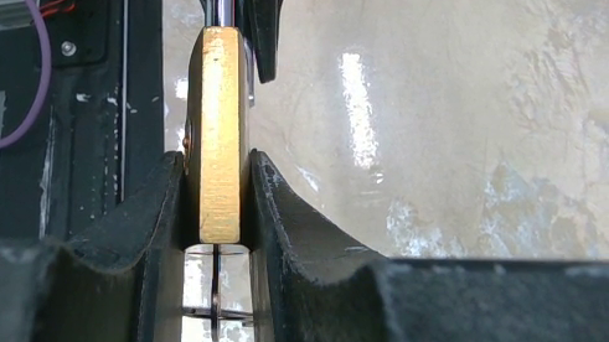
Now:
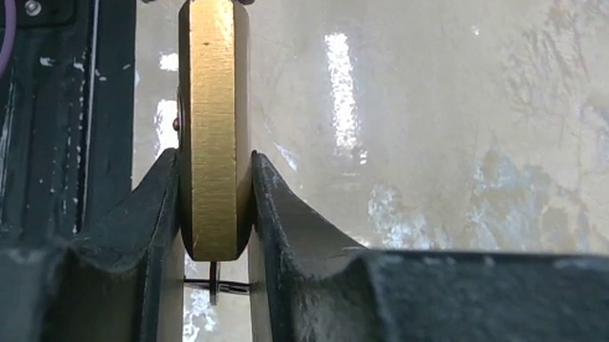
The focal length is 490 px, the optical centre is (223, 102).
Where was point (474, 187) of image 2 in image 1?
[486, 201]
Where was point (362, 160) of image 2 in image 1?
[379, 179]
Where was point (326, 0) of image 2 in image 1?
[338, 31]
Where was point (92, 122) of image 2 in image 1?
[125, 151]
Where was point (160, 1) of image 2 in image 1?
[184, 37]
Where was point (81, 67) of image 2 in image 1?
[114, 101]
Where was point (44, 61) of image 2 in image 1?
[80, 97]
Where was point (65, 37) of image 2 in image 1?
[98, 75]
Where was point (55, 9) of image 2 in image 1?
[88, 49]
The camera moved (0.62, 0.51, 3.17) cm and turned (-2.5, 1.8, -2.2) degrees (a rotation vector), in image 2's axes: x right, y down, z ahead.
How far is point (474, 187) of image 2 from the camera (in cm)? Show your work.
Same point in image 1: (486, 201)
Lens distortion: small
With the camera's turn undone = (486, 201) rotated by (2.5, -1.8, 2.2) degrees = (461, 187)
Disparity in x = 461 - 474 = -13 px
Pixels from centre = 461 - 223 = 238 px
Depth = (focal length * move right - pixels from centre * move ahead) / disparity = (490 * 0.62 - 238 * 3.17) / (-13) = (303.8 - 754.46) / (-13) = -450.66 / (-13) = 34.7 cm
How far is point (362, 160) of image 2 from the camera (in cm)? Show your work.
Same point in image 1: (379, 179)
Lens distortion: small
With the camera's turn undone = (379, 179) rotated by (2.5, -1.8, 2.2) degrees = (359, 162)
Disparity in x = 359 - 362 = -3 px, too small to triangulate
Depth: about 35.4 cm
